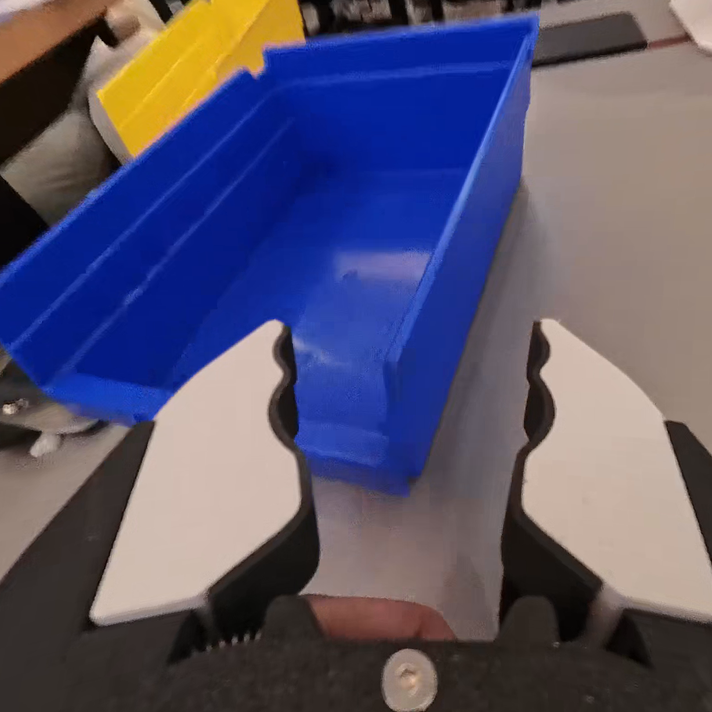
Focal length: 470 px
- Which lies at a shorter distance from the camera: the spot at (x=288, y=390) or the spot at (x=451, y=463)?
- the spot at (x=288, y=390)
- Please compute the straight-line distance between the spot at (x=443, y=404) and the spot at (x=288, y=390). Measure in inches.
- 5.6 in
- What's the z-distance of the spot at (x=443, y=404) from the camera, in inches?
- 9.1 in
